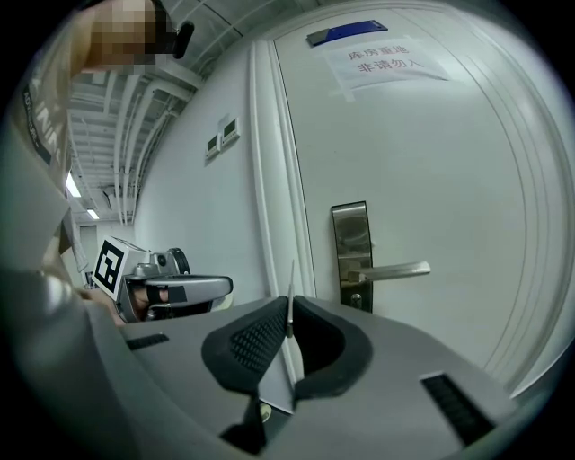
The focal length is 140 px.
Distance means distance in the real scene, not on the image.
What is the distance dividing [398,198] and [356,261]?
0.486 feet

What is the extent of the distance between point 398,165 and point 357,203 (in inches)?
4.46

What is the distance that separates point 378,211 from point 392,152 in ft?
0.407

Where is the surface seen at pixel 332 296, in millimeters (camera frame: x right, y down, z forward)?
(97, 151, 285)

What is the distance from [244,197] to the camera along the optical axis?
0.383 metres

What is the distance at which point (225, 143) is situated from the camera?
0.405 meters

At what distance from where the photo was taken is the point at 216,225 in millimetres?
457

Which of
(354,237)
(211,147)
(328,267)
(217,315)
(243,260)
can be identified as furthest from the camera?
(211,147)

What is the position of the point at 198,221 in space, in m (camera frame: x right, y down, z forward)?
(-0.402, -0.037, 0.526)

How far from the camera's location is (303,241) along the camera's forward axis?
308 millimetres

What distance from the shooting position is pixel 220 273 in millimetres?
464

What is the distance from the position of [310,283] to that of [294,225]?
0.142 m

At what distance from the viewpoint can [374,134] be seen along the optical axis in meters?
0.220

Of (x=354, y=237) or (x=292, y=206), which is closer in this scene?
(x=354, y=237)

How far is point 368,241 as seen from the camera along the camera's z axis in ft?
0.774

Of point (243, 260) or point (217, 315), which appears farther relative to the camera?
point (243, 260)

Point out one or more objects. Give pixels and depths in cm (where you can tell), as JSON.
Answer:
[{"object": "lock plate", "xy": [350, 242], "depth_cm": 25.3}, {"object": "paper notice", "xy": [387, 64]}, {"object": "key", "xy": [290, 296]}, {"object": "small round cylinder", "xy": [357, 300], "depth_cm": 25.0}]

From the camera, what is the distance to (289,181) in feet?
1.022
